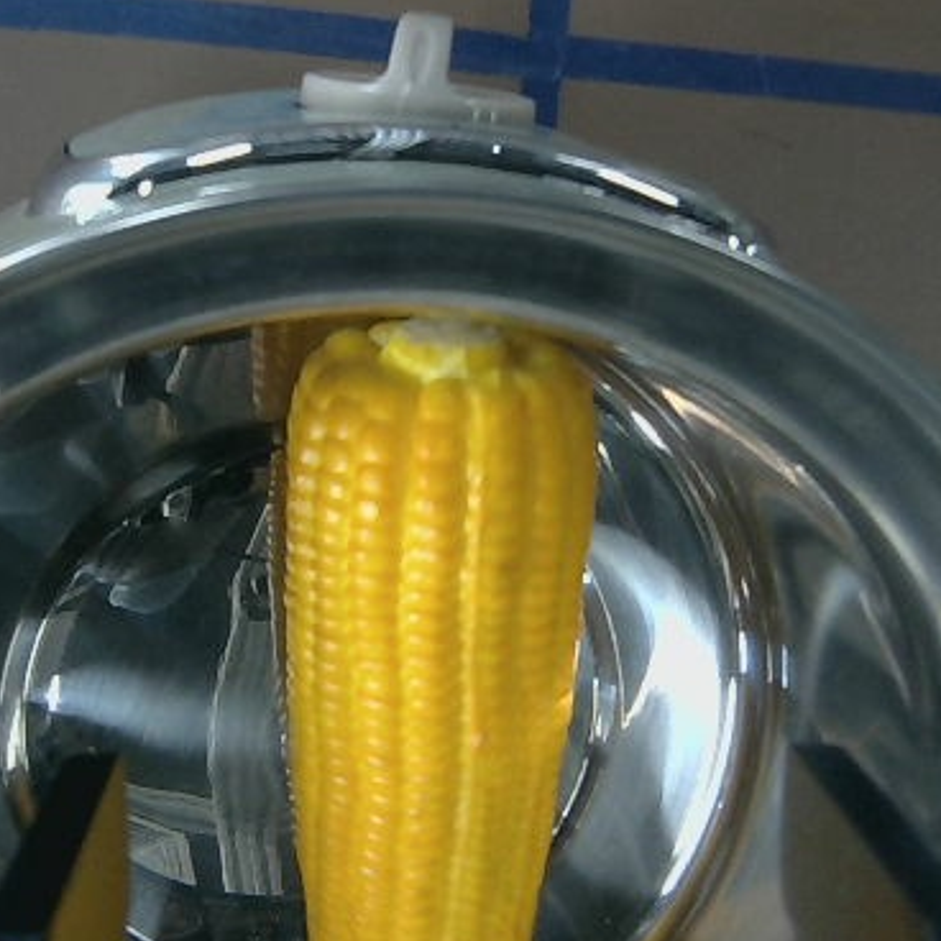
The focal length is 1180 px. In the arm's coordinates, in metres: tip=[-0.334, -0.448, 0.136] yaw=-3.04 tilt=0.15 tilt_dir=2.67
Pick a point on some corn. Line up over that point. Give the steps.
Corn: at (441, 466)
Spot straight below the gripper: (401, 666)
Offset right in the picture ≈ 0.006 m
Offset up in the picture ≈ 0.036 m
Picture right, in the arm's axes = (cos(yaw), sin(yaw)) = (cos(-3.04), sin(-3.04)) = (-0.995, -0.101)
Picture up, in the arm's axes = (-sin(yaw), cos(yaw)) = (0.101, -0.995)
Move = offset right × picture right + offset up × picture up = 0.006 × (-0.995, -0.101) + 0.036 × (0.101, -0.995) = (-0.002, -0.036) m
New position = tip + move = (-0.334, -0.448) + (-0.002, -0.036) = (-0.336, -0.484) m
Distance to move = √((-0.002)² + (-0.036)²) = 0.036 m
Lined up already (within 0.02 m)? 0.036 ≥ 0.02, so no
